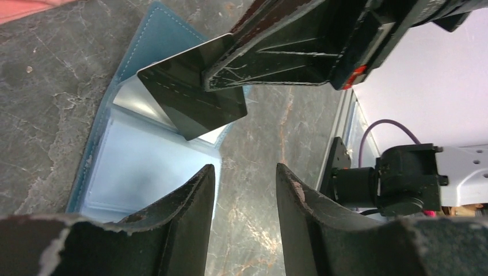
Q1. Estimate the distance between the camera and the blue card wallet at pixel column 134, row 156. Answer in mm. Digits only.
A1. 159

